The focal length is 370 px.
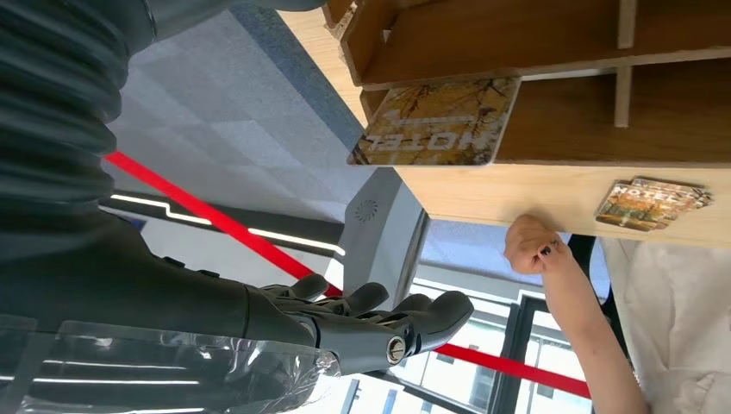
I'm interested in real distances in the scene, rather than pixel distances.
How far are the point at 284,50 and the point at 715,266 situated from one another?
4.893ft

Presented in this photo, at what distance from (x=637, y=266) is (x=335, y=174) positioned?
193.0 centimetres

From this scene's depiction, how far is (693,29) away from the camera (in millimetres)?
102

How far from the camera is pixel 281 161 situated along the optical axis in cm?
261.6

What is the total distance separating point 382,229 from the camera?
1252 mm

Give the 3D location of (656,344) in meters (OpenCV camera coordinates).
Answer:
(0.508, 0.231, 0.639)

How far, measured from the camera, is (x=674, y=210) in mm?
353

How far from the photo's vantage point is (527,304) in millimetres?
3304

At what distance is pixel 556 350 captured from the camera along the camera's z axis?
343.4 cm

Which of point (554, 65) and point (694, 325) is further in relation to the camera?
point (694, 325)

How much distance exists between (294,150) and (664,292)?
80.15 inches

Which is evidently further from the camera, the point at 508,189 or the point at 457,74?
the point at 508,189

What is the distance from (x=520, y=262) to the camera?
0.444 m

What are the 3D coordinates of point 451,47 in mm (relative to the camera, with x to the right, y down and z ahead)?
(34, -65, 146)

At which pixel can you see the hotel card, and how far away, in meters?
(439, 121), 0.127 meters

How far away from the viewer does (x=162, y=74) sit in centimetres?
213.8

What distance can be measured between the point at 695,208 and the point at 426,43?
0.347 m

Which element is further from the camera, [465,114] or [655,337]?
[655,337]
